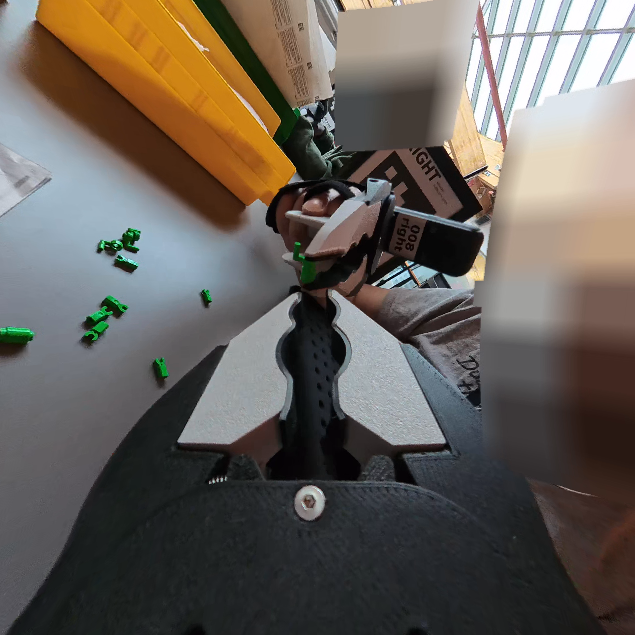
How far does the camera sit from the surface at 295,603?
Roughly 39 mm from the viewpoint.
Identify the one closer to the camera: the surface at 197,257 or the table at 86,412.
I'd say the table at 86,412.
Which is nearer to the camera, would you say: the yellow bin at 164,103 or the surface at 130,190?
It's the surface at 130,190.
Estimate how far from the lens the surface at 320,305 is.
About 439 mm.
